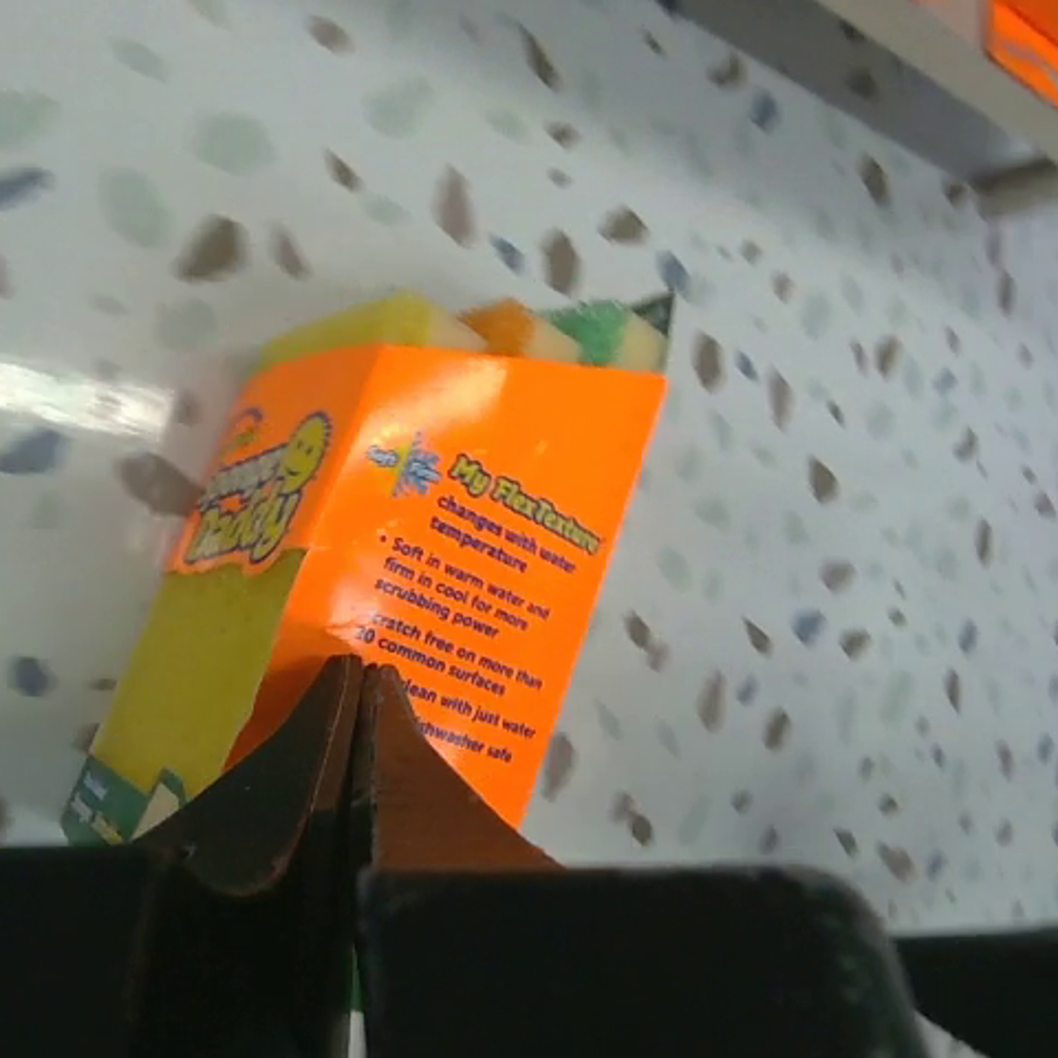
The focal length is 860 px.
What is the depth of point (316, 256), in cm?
22.0
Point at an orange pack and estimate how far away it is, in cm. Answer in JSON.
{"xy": [411, 508], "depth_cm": 15.0}
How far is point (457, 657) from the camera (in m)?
0.157
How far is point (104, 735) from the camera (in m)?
0.183
